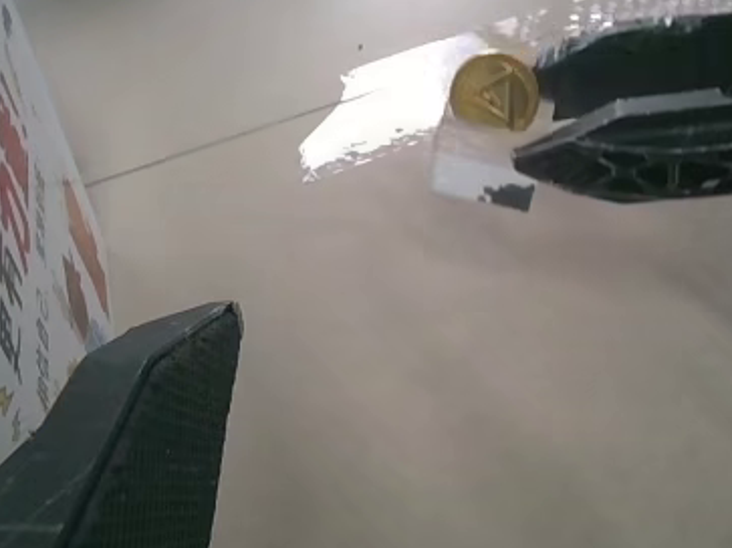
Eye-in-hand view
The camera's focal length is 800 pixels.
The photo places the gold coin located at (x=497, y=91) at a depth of 222 mm.
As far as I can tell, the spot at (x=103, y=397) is 74 mm from the camera.
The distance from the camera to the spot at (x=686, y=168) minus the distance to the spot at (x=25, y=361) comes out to 38 mm.
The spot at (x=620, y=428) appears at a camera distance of 214 mm.
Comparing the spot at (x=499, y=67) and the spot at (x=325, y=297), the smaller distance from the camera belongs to the spot at (x=499, y=67).
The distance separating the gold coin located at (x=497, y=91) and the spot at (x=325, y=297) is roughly 84 mm.
